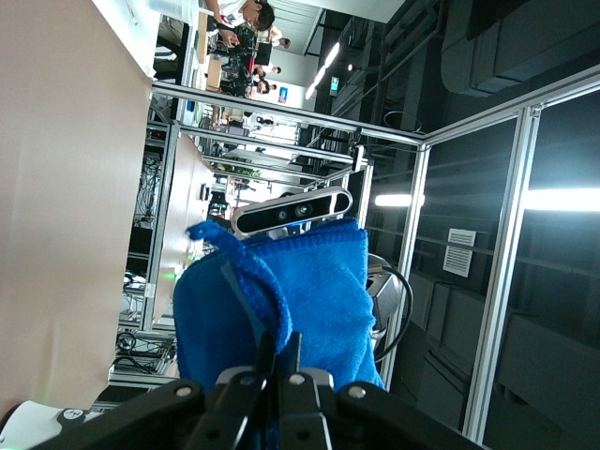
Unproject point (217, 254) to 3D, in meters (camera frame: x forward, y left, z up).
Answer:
(0.174, 0.041, -0.012)

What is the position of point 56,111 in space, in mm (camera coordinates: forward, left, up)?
(766, 524, 251)

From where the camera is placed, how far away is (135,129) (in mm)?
1294

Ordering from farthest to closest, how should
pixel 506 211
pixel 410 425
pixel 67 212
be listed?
1. pixel 506 211
2. pixel 67 212
3. pixel 410 425

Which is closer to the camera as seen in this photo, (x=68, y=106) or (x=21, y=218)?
(x=21, y=218)

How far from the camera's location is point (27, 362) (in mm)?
803

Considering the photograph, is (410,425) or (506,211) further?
(506,211)

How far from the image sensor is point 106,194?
3.666 ft

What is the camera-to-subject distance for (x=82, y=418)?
936 mm

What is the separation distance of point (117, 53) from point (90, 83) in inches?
7.63

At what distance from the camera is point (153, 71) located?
1.380 meters

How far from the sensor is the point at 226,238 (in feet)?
0.506

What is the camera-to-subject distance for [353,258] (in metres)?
0.187

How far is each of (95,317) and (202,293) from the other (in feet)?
3.960

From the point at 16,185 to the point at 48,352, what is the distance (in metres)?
0.454

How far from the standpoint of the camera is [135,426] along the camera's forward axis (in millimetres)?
96

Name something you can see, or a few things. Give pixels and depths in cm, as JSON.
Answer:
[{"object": "towel", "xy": [309, 282], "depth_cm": 17.4}]

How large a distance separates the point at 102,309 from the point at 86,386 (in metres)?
0.249
